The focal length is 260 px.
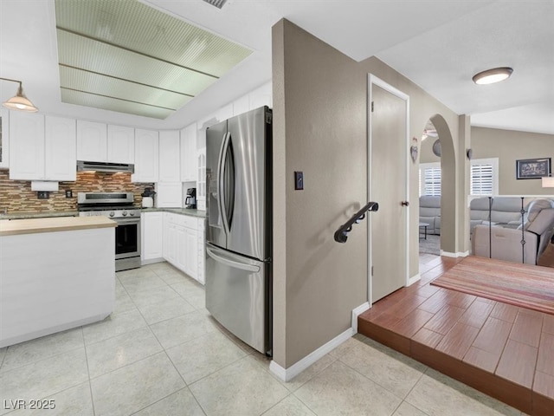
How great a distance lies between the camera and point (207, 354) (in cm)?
200

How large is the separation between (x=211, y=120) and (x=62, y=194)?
2.74 m

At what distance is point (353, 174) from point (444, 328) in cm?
143

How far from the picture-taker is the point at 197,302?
2.97 m

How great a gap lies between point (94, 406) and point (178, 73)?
2705 millimetres

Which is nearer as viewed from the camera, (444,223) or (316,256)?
(316,256)

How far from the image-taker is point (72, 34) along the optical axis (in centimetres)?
193

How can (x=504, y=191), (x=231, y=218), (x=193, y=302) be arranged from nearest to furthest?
(x=231, y=218)
(x=193, y=302)
(x=504, y=191)

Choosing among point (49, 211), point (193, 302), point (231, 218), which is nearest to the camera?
point (231, 218)

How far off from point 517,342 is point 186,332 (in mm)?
2586

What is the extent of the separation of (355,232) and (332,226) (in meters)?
0.35

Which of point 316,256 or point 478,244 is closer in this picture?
point 316,256

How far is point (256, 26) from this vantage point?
5.96 feet

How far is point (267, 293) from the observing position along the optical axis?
6.25 feet

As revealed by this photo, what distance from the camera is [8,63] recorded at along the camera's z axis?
7.54ft

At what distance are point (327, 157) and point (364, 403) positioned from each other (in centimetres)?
161

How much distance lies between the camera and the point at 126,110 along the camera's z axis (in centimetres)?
370

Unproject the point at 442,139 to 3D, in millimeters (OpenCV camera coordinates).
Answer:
(2739, -1123, 4309)

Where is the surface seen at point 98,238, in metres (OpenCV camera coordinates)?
(-1.68, 0.29, 2.45)

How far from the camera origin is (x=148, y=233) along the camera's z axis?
4.46 metres

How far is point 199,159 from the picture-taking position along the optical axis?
4223mm

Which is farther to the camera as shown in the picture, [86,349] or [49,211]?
[49,211]

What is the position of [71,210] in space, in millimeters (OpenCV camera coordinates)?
(-3348, 35, 4246)
